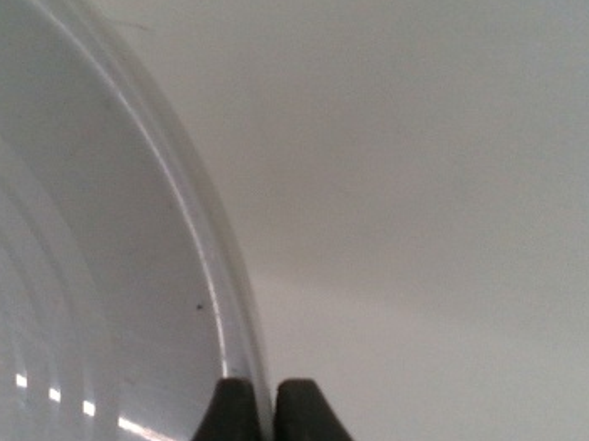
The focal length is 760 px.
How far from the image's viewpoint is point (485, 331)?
0.221 meters

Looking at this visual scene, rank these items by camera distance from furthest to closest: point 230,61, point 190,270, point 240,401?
point 230,61
point 190,270
point 240,401

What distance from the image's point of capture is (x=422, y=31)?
0.707 ft

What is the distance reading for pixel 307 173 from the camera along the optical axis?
227 millimetres

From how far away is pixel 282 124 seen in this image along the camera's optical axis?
0.744 ft

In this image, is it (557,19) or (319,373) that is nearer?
(557,19)

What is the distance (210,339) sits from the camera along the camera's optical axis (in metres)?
0.139

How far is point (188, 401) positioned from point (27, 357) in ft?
0.113

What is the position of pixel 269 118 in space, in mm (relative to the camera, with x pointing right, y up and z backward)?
(-8, 31, -228)

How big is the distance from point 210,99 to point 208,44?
0.054 feet

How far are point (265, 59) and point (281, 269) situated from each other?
63 millimetres

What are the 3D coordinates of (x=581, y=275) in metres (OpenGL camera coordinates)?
(0.077, -0.015, -0.214)

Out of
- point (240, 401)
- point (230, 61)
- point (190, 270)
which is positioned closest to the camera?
point (240, 401)

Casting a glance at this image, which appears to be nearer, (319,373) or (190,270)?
(190,270)

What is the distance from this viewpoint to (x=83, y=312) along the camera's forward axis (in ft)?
0.461

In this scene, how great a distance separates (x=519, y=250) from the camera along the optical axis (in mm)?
217

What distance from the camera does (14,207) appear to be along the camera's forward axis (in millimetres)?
138

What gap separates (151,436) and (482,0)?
0.144m

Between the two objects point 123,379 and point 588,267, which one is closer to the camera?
point 123,379

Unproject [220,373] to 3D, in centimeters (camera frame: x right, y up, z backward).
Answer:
(-1.4, -2.8, -13.8)

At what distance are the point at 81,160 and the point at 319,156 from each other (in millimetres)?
103

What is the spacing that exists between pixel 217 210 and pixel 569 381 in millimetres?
112

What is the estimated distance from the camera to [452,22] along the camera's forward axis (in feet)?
0.700
